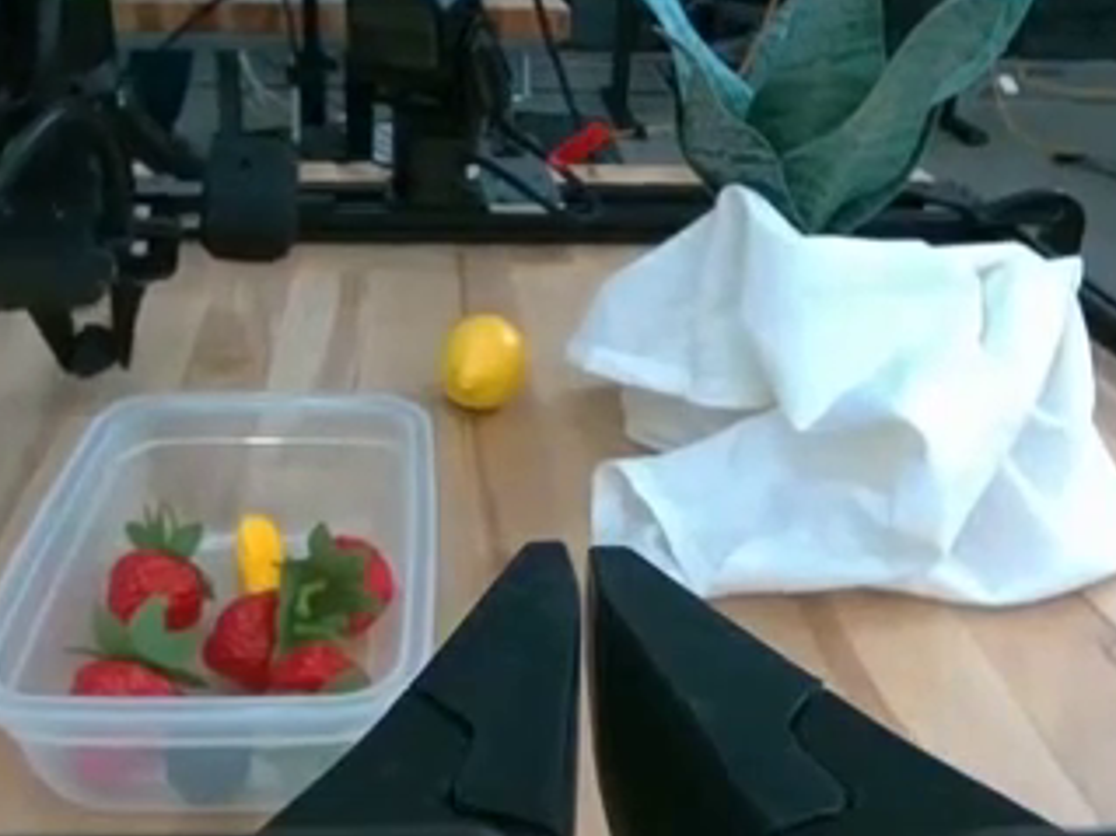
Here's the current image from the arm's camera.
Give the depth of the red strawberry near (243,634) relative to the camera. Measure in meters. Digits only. 0.33
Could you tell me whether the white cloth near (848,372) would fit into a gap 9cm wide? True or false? False
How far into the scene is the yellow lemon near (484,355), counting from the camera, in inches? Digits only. 20
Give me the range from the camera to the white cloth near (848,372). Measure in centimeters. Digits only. 41
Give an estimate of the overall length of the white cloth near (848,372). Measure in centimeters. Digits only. 18
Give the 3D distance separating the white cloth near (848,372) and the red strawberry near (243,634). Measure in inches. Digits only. 9
